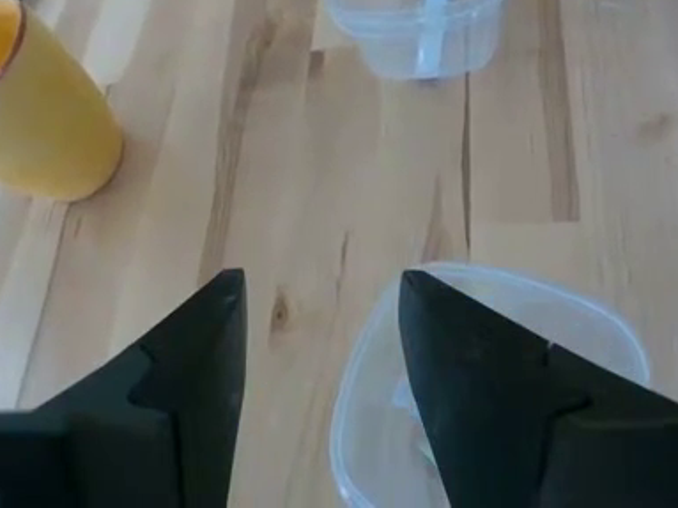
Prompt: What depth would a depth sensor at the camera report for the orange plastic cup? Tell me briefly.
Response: Close to 26.2 cm.

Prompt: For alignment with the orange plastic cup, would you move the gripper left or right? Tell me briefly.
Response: left

